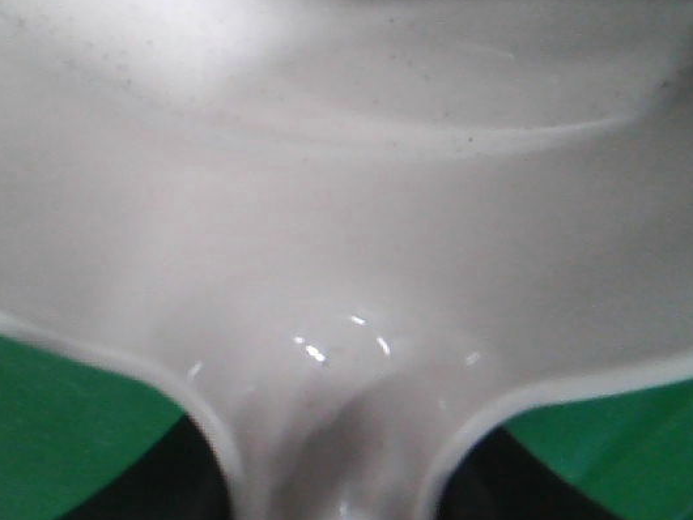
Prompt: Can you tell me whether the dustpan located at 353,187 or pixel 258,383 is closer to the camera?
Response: pixel 258,383

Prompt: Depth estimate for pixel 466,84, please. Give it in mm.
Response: 130 millimetres

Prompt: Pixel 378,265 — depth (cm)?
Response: 11.2 centimetres

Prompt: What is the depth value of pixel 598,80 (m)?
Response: 0.128 metres

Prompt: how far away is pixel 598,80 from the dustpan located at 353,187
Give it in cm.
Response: 5.3 centimetres

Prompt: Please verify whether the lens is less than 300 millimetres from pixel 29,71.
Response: yes

